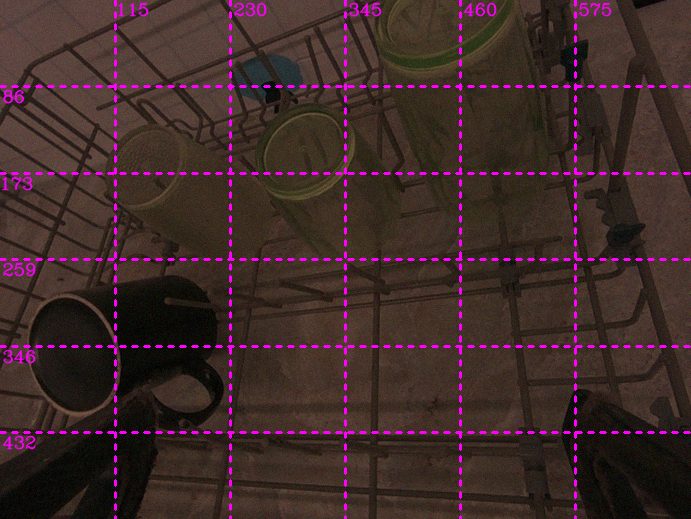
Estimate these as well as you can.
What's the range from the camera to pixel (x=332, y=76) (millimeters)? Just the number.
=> 472
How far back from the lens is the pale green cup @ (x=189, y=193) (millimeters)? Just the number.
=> 268
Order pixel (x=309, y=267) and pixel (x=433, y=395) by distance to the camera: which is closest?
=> pixel (x=433, y=395)
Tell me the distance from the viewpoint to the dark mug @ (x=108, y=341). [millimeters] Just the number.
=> 257
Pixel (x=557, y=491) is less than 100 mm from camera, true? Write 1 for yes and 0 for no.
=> 0
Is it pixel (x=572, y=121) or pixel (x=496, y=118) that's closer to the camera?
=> pixel (x=496, y=118)
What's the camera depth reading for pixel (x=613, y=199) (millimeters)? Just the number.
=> 212
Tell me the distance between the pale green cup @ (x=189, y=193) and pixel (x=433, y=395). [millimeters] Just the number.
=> 208
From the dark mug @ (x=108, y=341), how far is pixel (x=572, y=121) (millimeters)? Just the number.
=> 312
